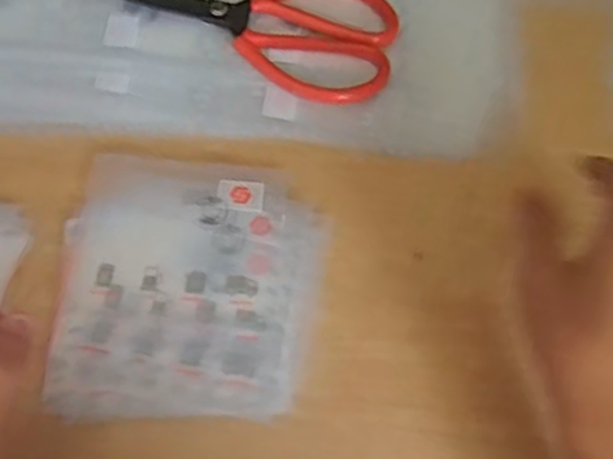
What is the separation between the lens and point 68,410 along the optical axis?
1.225 ft

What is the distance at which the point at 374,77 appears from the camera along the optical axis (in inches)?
19.26

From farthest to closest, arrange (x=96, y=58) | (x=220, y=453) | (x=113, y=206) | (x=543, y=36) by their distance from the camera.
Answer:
(x=543, y=36) → (x=96, y=58) → (x=113, y=206) → (x=220, y=453)

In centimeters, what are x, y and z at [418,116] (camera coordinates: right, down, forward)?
(7.2, -7.3, 47.7)

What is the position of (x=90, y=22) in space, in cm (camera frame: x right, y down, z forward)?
(-14.5, -13.9, 48.8)

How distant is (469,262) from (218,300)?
14.9 cm

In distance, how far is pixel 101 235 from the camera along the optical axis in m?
0.422

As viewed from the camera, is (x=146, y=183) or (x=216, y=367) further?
(x=146, y=183)

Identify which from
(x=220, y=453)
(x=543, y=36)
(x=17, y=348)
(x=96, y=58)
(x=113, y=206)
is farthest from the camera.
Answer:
(x=543, y=36)

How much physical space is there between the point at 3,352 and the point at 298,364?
0.165 m

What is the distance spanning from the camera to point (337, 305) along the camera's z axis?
418 millimetres

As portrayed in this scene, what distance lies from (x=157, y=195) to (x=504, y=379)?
0.225 m

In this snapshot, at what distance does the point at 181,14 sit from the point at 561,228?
292 millimetres

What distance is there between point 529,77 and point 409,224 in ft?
0.487

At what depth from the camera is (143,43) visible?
48.9cm

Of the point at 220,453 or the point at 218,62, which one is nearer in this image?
the point at 220,453

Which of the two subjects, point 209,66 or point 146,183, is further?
point 209,66

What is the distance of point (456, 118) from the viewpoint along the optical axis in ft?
1.574

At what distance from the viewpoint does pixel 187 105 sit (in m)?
0.473

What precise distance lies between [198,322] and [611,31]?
365 millimetres

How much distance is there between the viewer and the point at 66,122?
461mm

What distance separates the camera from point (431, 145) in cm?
46.8

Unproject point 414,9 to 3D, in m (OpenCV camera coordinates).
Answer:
(0.077, -0.156, 0.524)
